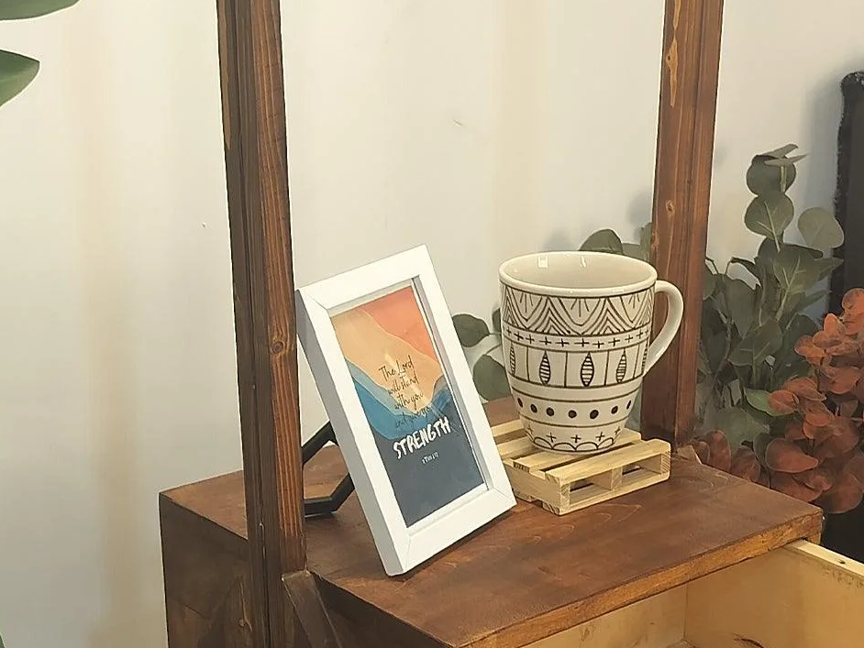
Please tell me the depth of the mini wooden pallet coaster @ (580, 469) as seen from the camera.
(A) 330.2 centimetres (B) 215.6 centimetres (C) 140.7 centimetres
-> (C) 140.7 centimetres
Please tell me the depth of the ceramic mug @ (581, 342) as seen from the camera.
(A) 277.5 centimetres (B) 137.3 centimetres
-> (B) 137.3 centimetres
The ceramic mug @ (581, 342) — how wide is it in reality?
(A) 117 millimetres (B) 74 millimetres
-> (A) 117 millimetres
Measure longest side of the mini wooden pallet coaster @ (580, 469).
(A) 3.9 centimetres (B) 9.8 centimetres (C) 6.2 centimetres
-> (B) 9.8 centimetres
